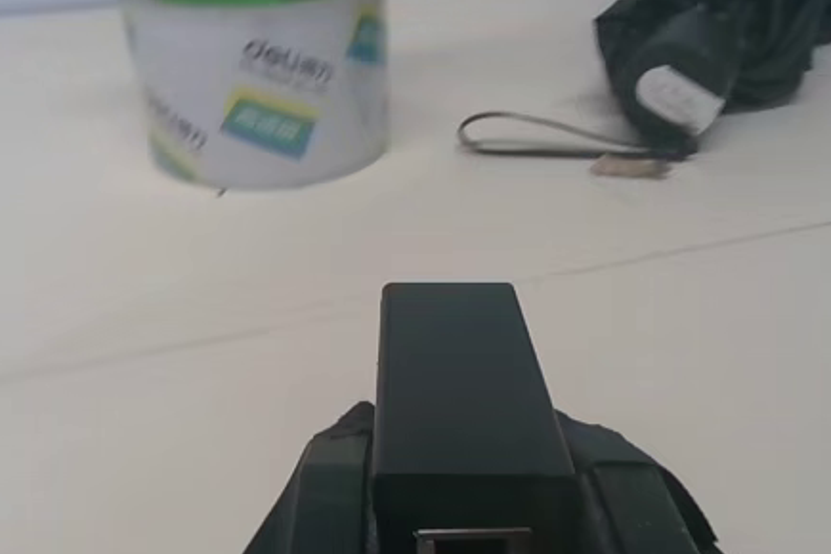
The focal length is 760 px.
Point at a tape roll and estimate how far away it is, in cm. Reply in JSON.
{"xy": [266, 98], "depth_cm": 24.6}
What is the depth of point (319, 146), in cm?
26.2
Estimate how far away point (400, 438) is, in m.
0.073
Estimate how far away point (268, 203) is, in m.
0.257
